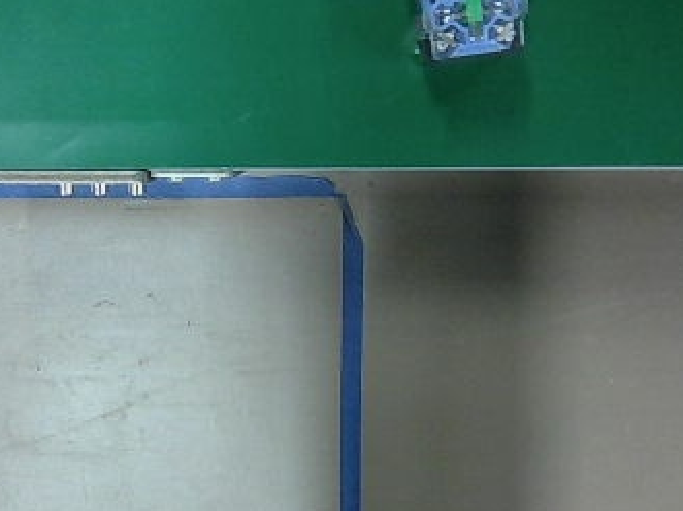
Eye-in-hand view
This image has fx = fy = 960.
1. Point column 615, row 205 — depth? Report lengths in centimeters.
45.6
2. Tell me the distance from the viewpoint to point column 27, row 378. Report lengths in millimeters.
450
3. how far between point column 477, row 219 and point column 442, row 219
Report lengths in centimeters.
1.6
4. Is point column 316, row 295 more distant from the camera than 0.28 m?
yes
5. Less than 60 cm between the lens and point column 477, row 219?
yes
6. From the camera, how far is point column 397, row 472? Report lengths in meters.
0.465
